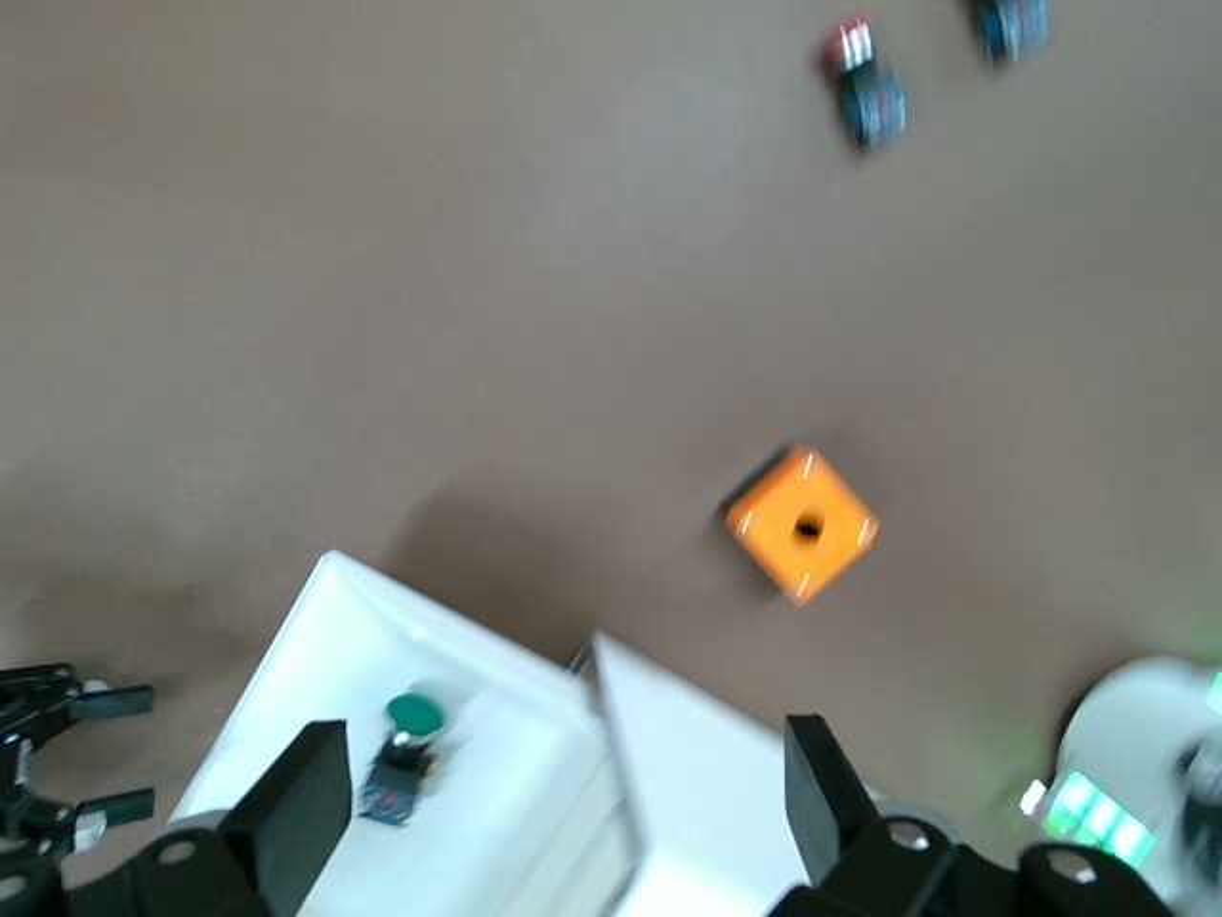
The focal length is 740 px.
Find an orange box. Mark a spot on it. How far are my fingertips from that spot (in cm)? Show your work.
Where the fingertips would meet: at (566, 730), depth ≈ 16.4 cm
Orange box: at (799, 520), depth ≈ 52.4 cm
Forward = object depth - fingertip depth = 52.4 - 16.4 = 36.0 cm
Right of the fingertips ≈ 14.1 cm
Down from the fingertips ≈ -1.8 cm
Straight-line distance = √(forward² + right² + down²) = √(36.0² + 14.1² + (-1.8)²) = 38.7 cm
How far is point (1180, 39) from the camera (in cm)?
54.8
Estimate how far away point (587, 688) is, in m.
0.51
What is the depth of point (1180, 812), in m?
0.53
